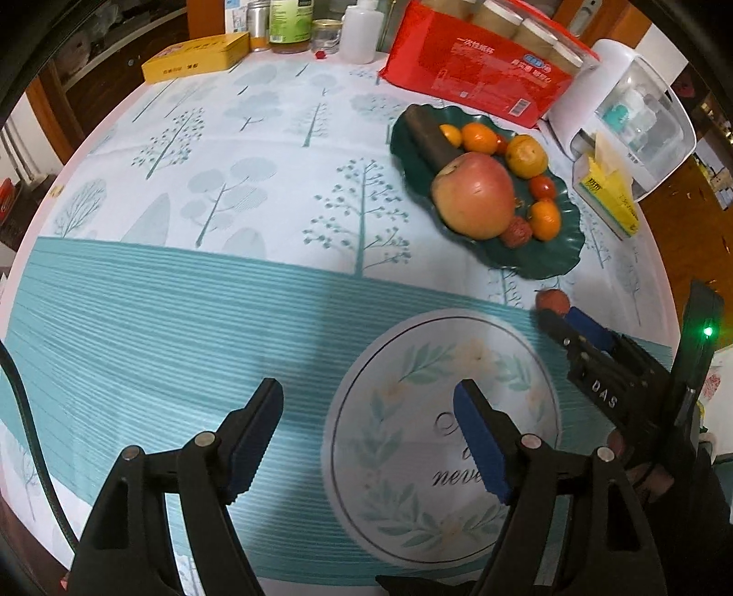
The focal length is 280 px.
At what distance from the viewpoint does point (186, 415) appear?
0.148m

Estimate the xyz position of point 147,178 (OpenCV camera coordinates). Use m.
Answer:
(-0.220, -0.135, 0.198)

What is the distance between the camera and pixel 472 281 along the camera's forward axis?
221 millimetres

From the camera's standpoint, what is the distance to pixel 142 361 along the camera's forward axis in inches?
5.96

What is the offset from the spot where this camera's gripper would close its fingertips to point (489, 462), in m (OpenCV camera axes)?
(0.040, 0.013, -0.057)

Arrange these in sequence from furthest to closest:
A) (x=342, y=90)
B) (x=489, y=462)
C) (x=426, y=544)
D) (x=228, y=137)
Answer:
(x=342, y=90)
(x=228, y=137)
(x=426, y=544)
(x=489, y=462)

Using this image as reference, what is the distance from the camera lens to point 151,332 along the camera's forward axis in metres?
0.159

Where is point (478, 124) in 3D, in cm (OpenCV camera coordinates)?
(12.9, -21.2, 25.0)

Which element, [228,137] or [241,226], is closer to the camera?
[241,226]

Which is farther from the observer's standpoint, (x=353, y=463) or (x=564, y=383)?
(x=564, y=383)

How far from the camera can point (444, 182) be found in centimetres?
18.1

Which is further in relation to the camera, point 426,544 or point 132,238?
point 132,238

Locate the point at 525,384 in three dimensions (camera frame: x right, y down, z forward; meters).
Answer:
(0.132, 0.060, 0.200)

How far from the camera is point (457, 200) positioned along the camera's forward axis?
0.177 m

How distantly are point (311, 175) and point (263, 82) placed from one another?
22.3 cm

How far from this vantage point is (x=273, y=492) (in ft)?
0.474

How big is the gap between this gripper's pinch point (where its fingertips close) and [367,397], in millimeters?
50

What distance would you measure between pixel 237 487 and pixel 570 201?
1.324 ft

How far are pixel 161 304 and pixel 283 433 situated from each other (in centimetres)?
12.7

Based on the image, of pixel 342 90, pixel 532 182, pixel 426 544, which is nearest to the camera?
pixel 426 544

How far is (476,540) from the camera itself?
0.151 metres

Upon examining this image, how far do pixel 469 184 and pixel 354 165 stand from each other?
4.67 inches

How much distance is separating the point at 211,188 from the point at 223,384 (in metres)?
0.168

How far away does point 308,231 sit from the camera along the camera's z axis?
0.207 metres

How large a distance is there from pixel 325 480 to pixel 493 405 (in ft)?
0.433

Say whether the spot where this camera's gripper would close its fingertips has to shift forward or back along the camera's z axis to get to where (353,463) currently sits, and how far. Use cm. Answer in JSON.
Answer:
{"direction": "forward", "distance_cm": 3.0}

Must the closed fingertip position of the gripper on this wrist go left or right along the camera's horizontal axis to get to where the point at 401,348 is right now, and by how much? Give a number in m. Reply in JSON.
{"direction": "right", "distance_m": 0.025}
